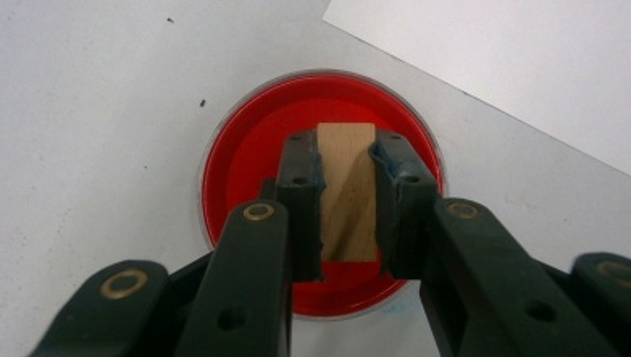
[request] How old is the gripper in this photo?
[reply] The photo doesn't show how old the gripper is, so I can't tell.
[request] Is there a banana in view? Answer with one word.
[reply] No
[request] The small pale wooden block at pixel x=349, y=189 — depth (centimeters)? No need to be exact. Number only.
[reply] 10
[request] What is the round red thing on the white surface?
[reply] It looks like a shallow red dish or lid with a raised rim.
[request] How far does the surface at x=425, y=336 lie from the point of view of this shot (centimeters)? No need to be exact. Number only.
[reply] 12
